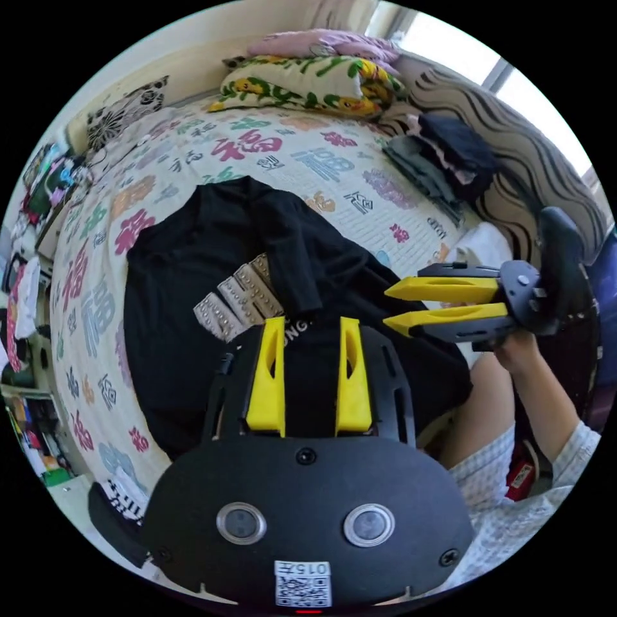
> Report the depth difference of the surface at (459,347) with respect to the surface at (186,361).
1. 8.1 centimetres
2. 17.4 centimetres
1. 8.1 centimetres
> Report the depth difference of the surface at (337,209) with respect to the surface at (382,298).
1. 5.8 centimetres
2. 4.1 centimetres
1. 5.8 centimetres
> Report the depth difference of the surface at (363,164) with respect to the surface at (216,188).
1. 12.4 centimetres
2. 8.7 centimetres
1. 12.4 centimetres
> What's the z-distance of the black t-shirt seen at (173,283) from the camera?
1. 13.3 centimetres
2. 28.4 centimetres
2. 28.4 centimetres
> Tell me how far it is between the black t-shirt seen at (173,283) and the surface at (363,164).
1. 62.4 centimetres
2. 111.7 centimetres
1. 62.4 centimetres
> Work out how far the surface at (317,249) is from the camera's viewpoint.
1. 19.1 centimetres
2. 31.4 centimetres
2. 31.4 centimetres
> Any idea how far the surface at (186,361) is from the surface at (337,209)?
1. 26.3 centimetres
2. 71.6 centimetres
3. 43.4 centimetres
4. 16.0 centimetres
3. 43.4 centimetres
